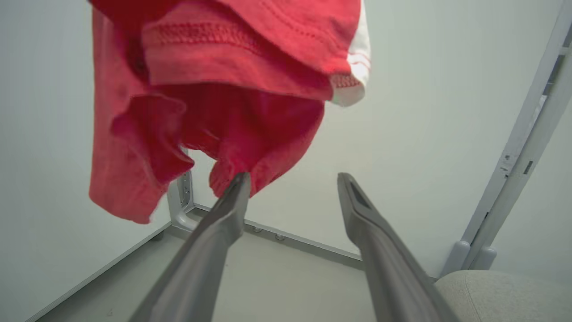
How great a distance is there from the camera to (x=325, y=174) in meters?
0.680

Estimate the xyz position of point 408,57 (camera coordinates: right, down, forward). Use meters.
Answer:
(0.293, -0.245, 0.515)

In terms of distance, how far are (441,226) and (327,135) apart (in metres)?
0.411

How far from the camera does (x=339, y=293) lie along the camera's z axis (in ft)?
2.207

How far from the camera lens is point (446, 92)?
51.5cm

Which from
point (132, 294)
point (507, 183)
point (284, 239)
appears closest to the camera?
point (507, 183)

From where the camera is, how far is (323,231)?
745 millimetres

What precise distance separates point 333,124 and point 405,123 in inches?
7.31

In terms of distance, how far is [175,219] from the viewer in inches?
30.46

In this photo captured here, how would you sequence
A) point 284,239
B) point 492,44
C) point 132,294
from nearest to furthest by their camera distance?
1. point 492,44
2. point 132,294
3. point 284,239

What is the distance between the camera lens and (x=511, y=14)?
1.401ft

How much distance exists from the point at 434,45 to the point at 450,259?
580mm

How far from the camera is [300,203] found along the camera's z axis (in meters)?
0.741

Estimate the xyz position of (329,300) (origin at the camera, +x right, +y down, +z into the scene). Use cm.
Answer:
(13.1, 41.7, 64.5)

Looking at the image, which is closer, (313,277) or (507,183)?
(507,183)

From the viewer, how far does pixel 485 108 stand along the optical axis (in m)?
0.498

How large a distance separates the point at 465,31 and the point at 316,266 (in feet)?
2.541

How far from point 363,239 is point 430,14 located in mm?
605

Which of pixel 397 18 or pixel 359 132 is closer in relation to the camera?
pixel 397 18

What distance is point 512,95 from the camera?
0.474m

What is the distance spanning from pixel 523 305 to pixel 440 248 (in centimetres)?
35.2

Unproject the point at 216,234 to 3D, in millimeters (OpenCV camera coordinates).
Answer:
(-24, 26, 76)
